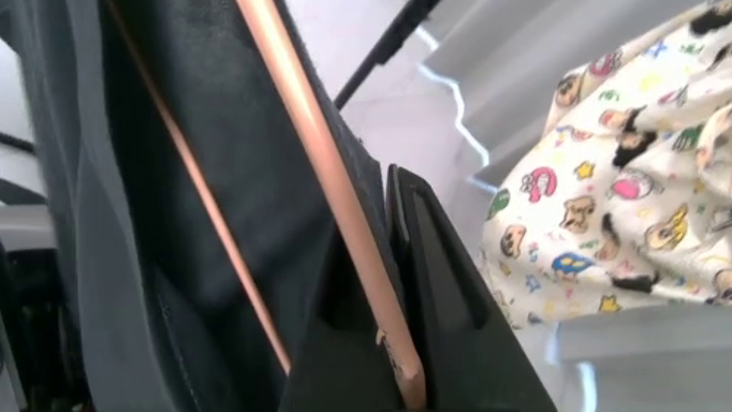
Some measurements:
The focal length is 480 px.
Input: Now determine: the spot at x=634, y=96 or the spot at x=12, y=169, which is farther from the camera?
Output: the spot at x=12, y=169
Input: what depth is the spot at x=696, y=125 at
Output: 514 millimeters
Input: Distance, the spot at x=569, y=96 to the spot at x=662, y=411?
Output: 1050 millimeters
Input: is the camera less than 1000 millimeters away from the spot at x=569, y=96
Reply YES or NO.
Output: YES
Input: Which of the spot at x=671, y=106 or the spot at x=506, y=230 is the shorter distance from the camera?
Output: the spot at x=671, y=106
